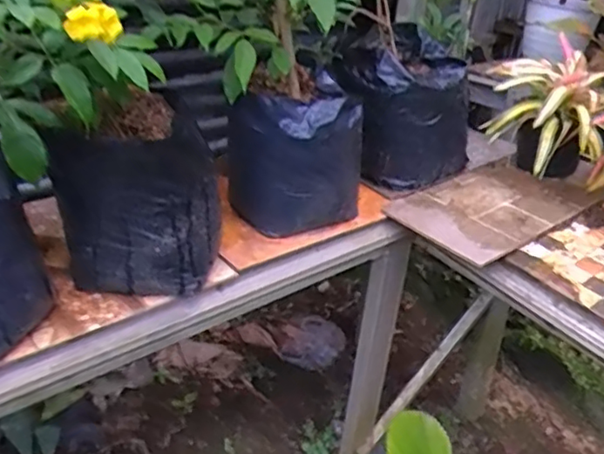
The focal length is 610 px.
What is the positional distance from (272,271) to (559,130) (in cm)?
63.1

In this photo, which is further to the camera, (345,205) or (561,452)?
(561,452)

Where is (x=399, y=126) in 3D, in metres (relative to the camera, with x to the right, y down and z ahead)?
(0.185, -0.190, 1.139)

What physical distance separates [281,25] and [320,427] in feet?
3.751

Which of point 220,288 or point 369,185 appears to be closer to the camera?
point 220,288

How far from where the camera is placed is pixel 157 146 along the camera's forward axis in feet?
2.528

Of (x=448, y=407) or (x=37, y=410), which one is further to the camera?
(x=448, y=407)

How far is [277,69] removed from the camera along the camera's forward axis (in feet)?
3.321

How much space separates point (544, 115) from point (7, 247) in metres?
0.888

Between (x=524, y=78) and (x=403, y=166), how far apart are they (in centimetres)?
28.0

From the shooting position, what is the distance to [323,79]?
1.091 meters

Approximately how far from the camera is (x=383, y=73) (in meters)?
1.121

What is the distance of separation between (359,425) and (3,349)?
35.71 inches

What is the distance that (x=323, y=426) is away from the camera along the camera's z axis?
5.525ft

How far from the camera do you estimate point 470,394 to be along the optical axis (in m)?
1.755

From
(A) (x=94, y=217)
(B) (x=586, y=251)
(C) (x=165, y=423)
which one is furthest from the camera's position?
(C) (x=165, y=423)

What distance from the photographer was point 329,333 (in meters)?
1.967

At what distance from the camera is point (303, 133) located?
3.047 feet

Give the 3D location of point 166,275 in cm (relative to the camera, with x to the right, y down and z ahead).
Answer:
(-18.5, 6.6, 84.5)

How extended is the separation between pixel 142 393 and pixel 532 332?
3.939ft

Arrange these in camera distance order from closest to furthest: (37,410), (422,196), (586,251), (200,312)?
(200,312) < (586,251) < (422,196) < (37,410)

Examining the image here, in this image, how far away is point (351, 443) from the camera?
57.15 inches

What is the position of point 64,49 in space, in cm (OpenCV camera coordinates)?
(-27.5, -20.6, 71.8)
